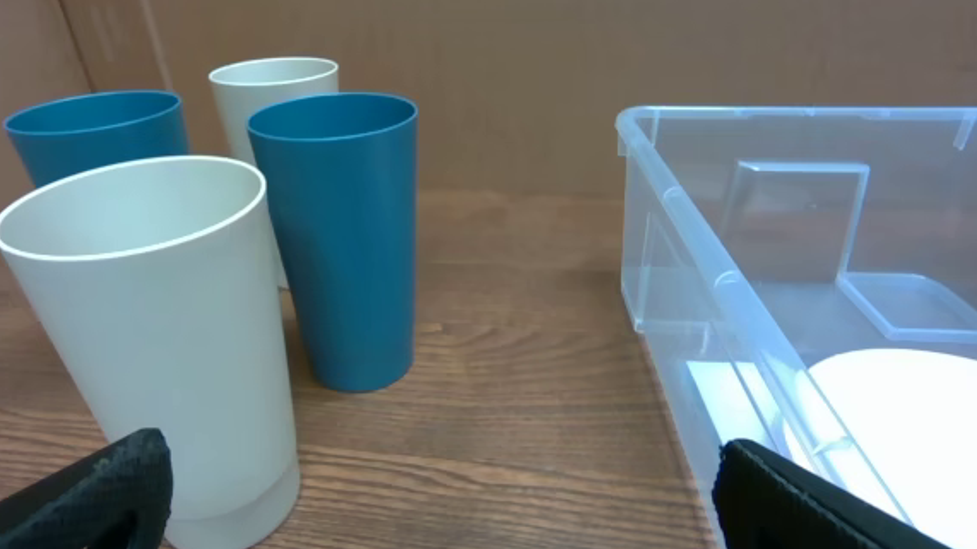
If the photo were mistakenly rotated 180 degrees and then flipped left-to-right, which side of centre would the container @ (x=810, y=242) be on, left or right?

right

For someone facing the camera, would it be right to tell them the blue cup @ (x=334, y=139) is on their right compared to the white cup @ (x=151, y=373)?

no

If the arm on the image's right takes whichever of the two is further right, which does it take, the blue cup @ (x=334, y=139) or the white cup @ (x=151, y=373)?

the blue cup

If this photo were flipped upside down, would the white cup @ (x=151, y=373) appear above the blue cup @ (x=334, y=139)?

yes

